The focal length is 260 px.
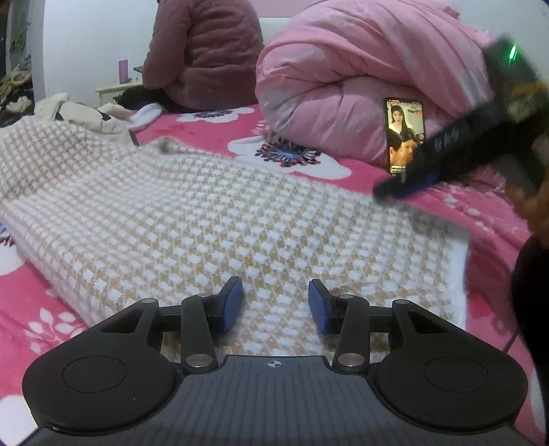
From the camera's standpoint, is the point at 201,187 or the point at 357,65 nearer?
the point at 201,187

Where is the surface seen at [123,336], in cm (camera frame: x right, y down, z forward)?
(-4.6, 3.3, 6.3)

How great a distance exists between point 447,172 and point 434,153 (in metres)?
0.02

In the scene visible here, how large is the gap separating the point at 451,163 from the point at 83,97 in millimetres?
1931

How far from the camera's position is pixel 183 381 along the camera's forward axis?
0.05m

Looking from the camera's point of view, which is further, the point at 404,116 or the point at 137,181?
the point at 404,116

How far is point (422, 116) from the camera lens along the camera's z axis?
0.37 m

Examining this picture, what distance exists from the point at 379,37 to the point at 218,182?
1.167ft

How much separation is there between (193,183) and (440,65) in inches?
16.77

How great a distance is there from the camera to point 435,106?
0.36 metres

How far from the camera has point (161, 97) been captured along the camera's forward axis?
0.74m

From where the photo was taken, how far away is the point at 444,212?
0.32 m

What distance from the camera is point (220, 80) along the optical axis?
69.6 centimetres

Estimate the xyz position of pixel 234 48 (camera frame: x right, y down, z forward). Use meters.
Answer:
(-0.128, -0.557, 0.658)

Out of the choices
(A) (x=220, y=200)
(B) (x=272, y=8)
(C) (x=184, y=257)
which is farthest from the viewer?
(B) (x=272, y=8)

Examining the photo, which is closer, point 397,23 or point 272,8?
point 397,23

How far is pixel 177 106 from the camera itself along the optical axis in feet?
2.45

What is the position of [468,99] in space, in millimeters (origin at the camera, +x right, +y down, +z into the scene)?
(337, -222, 313)

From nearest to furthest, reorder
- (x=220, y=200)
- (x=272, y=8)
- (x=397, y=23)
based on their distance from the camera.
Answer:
(x=220, y=200), (x=397, y=23), (x=272, y=8)

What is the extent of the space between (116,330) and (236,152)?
0.41m

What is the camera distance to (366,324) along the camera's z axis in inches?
3.12

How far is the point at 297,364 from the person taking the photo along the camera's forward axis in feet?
0.20

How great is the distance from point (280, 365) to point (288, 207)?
6.07 inches
